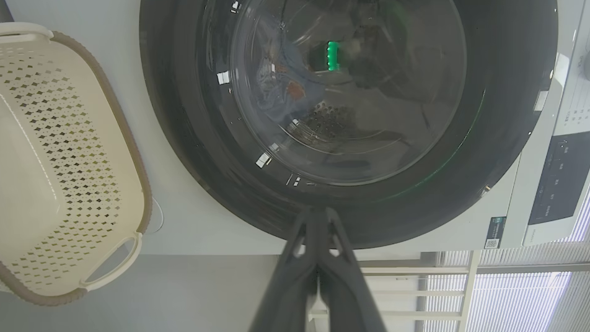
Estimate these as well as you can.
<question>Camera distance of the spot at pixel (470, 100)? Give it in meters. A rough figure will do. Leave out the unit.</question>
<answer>0.36</answer>
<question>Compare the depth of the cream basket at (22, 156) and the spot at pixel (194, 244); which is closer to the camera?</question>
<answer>cream basket at (22, 156)</answer>
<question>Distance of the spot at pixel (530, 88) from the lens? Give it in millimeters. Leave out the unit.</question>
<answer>322</answer>
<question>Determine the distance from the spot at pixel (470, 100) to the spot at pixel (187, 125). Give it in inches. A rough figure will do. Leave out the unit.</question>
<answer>14</answer>
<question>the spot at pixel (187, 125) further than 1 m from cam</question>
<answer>No</answer>
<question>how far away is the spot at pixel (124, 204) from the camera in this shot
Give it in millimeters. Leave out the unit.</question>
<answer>512</answer>
